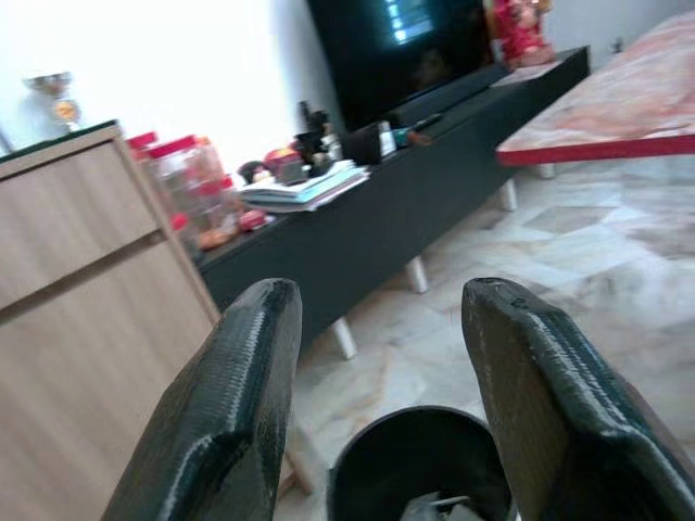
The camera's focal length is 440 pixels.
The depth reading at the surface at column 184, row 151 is 0.969 metres.
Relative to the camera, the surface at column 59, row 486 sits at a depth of 0.671 metres.
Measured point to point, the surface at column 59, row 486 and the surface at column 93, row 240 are 0.380 metres apart.
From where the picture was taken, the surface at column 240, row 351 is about 0.067 metres away.
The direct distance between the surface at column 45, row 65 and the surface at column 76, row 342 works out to 0.744 metres.
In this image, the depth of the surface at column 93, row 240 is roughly 0.657 metres.
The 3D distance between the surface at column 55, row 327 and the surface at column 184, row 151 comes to 0.474 metres.
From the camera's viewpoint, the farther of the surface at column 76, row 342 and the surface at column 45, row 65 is the surface at column 45, row 65.
